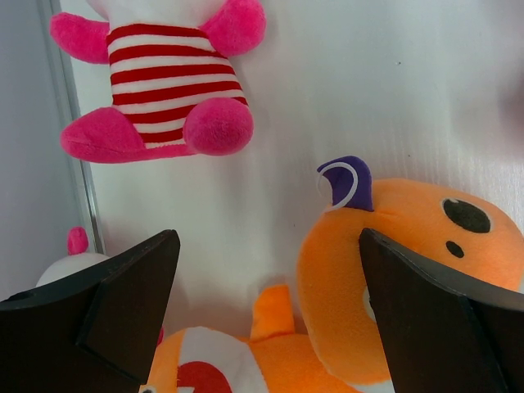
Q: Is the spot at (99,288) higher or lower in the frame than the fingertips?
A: lower
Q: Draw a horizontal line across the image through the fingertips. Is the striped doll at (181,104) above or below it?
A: above
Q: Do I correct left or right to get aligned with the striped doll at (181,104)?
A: left
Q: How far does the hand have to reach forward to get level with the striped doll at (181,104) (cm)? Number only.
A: 8
